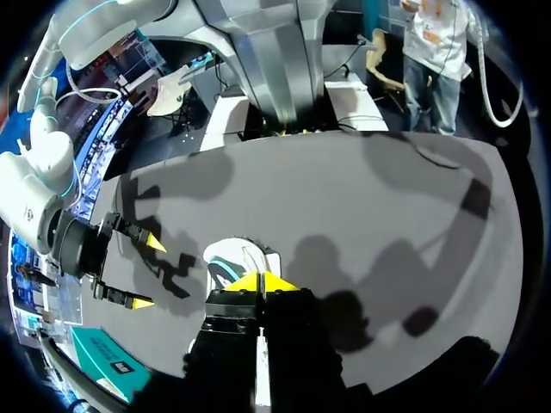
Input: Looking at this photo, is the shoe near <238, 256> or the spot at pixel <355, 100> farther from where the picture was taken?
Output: The spot at pixel <355, 100>
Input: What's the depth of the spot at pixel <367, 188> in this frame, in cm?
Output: 29.6cm
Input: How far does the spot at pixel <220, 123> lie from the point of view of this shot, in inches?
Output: 31.7in
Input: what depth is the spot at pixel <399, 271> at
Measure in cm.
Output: 22.9cm
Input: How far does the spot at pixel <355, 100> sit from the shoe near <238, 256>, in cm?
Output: 82.3cm
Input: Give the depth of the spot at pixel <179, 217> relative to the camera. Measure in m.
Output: 0.382m
